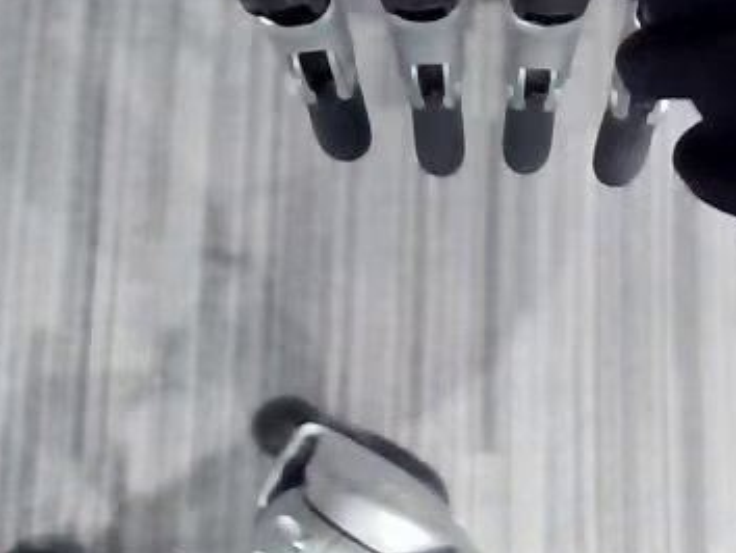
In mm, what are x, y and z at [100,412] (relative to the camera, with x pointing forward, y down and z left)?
(566, 116, 220)

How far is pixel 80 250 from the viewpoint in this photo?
59.3 cm

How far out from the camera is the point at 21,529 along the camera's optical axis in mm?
546

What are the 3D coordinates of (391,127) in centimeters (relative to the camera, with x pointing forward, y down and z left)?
(63.6, -14.5, -2.8)

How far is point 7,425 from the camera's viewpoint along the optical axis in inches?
22.14

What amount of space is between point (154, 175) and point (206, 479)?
0.272m

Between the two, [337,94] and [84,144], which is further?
[84,144]

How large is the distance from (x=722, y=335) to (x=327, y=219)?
0.426 metres

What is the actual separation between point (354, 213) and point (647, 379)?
33.8 cm

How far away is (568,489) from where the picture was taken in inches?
22.53

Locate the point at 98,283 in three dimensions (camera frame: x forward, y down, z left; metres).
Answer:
(0.588, 0.008, 0.225)

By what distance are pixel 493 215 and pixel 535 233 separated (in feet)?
0.153

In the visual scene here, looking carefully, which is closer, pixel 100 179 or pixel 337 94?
pixel 337 94

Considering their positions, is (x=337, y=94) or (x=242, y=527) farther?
(x=242, y=527)

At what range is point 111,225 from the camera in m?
0.598

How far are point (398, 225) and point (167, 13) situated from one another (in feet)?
0.937

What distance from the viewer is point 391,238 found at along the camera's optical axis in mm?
611

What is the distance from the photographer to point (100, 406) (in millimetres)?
567

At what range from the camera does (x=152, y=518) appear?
54.9 cm

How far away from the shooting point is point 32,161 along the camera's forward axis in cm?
60.9

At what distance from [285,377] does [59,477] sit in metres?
0.195
